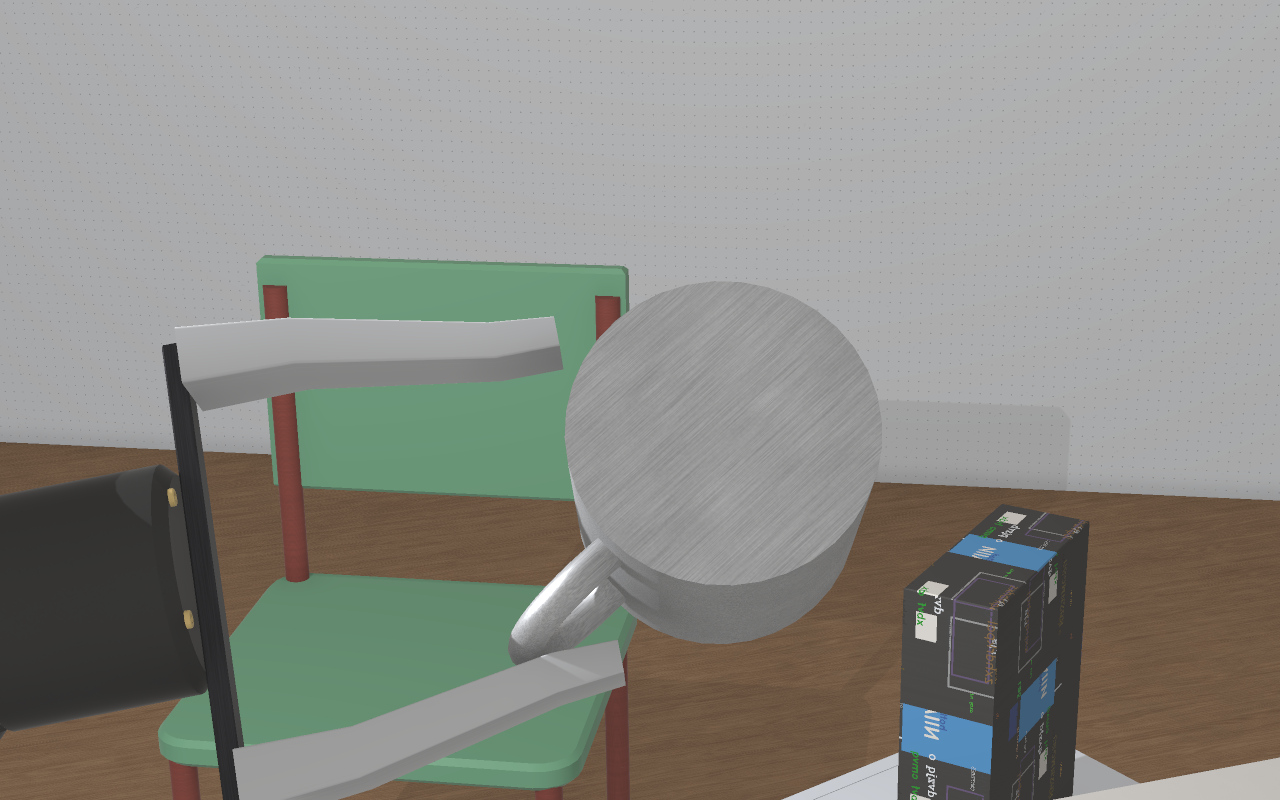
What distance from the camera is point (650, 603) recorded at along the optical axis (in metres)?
0.577

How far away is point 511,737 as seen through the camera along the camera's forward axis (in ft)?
6.840

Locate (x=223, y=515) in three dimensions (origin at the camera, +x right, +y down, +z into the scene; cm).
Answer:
(-76.9, 21.3, 383.6)

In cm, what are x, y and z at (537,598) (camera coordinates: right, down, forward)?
(-2.7, 5.3, 55.3)

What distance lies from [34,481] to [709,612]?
3645 mm

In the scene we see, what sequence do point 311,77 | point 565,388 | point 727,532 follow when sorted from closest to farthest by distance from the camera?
1. point 727,532
2. point 565,388
3. point 311,77

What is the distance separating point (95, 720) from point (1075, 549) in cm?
204.4

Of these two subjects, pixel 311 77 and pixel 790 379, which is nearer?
pixel 790 379

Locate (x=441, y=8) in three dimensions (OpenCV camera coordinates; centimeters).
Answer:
(-36.0, -71.0, 377.1)

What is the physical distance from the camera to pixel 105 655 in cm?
54.6

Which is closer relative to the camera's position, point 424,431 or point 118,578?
point 118,578

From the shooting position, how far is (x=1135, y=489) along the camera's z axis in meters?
3.864

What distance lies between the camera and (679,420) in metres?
0.546

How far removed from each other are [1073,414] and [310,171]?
1.494 m

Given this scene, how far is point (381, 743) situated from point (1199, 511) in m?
3.414

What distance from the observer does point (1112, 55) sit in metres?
3.607

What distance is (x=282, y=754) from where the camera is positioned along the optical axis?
548 mm

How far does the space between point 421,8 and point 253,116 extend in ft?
1.289

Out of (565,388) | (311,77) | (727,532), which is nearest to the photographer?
(727,532)

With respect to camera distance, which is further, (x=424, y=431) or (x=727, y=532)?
(x=424, y=431)

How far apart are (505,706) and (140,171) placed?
140.89 inches

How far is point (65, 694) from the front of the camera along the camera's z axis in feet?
1.811

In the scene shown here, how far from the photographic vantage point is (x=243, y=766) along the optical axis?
0.546m
